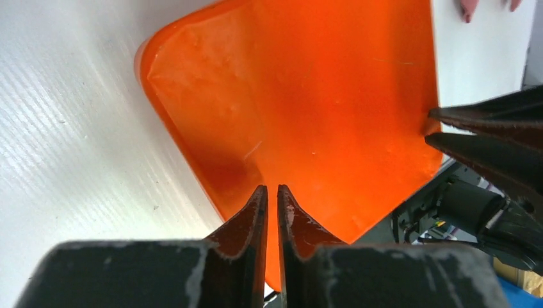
### What's the camera depth reading for point (x=205, y=24) (centimetres)? Round it. Write numbers in words.
twelve centimetres

### am i right that point (x=419, y=157) is further from camera than point (x=264, y=34)
yes

### Would point (x=288, y=233) be farther from the viewpoint than point (x=91, y=122)?
no

### What's the z-distance of point (x=9, y=174) from the camera (centimetres)? Round it. Write numbers in words.
fifteen centimetres

### Could you check if point (x=383, y=99) is closer to the camera than 8 centimetres?
no

### Tell me how far it is between point (x=288, y=233) and point (x=264, y=34). Report lengths in centimetres. Round it. Write numbers in words.
eleven centimetres

### What's the spatial distance between point (x=419, y=157) and point (x=91, y=122) (centimetres)? Round it. Write numbers in words.
twenty-three centimetres

